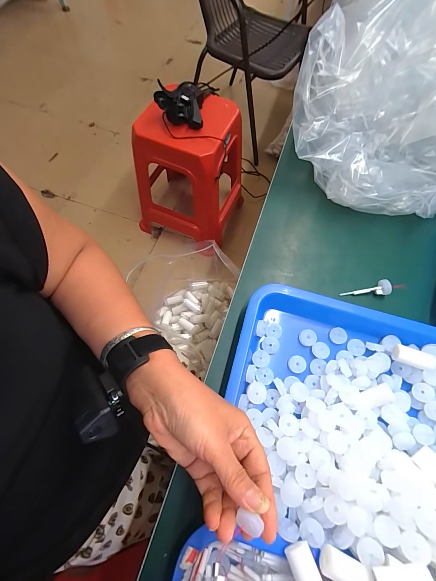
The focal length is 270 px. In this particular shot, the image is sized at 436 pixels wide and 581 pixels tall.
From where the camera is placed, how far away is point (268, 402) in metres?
0.306

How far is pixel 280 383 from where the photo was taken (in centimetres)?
30.6

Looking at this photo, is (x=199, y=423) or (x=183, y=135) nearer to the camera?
(x=199, y=423)

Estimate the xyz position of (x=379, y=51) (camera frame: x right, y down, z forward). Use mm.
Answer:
(197, -290, 334)

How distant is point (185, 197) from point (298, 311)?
120.0cm

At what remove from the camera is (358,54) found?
13.50 inches

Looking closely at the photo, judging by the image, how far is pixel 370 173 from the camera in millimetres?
390

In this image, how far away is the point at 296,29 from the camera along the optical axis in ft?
4.363

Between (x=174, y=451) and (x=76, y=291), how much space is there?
18.3cm

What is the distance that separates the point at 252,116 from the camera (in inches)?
53.54

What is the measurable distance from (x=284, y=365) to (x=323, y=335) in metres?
0.068

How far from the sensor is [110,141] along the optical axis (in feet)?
4.958

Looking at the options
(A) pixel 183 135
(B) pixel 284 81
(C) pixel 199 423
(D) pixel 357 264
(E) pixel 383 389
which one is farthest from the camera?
(B) pixel 284 81

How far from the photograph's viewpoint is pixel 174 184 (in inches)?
54.69

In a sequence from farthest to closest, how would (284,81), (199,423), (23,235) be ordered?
(284,81)
(23,235)
(199,423)

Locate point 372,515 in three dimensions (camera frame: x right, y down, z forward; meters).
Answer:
(0.140, 0.205, 0.242)

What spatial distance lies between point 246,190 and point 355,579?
1360mm

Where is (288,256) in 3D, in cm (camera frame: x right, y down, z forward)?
(10.3, -4.9, 39.4)

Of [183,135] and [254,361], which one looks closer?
[254,361]

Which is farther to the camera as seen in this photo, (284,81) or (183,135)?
(284,81)

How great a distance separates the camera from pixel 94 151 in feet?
5.081

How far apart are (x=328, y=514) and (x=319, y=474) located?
30mm

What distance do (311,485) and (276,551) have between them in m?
0.062
